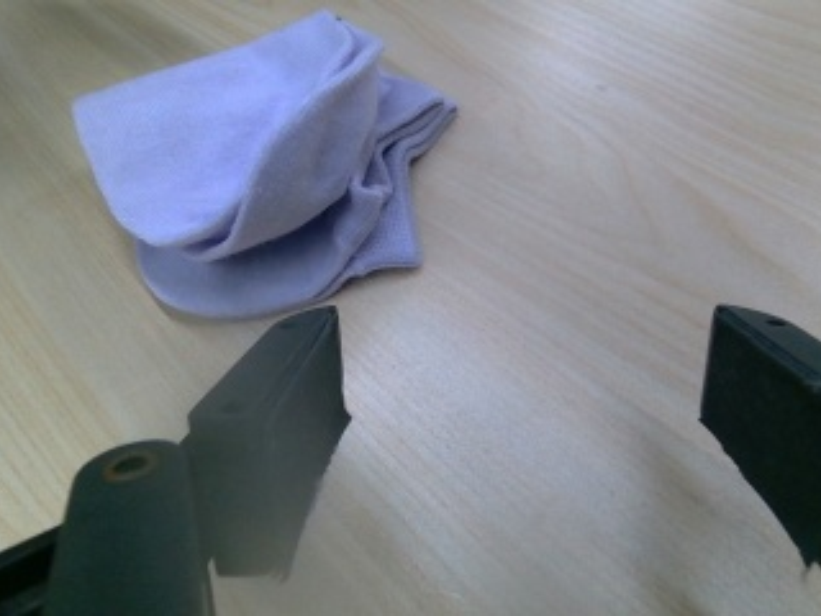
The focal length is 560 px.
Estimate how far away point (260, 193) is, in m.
0.121
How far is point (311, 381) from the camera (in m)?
0.081
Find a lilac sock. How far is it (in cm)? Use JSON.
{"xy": [291, 119], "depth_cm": 12.0}
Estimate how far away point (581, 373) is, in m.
0.132
